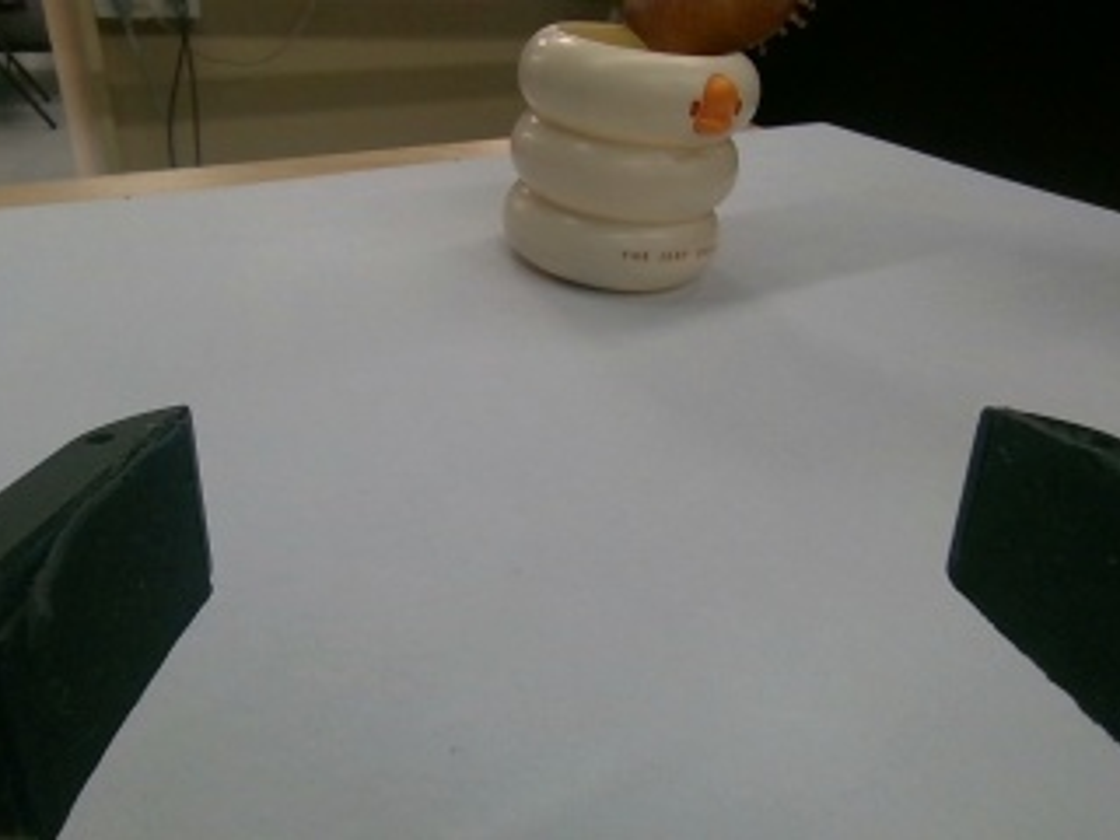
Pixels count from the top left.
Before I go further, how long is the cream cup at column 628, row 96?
9.9 centimeters
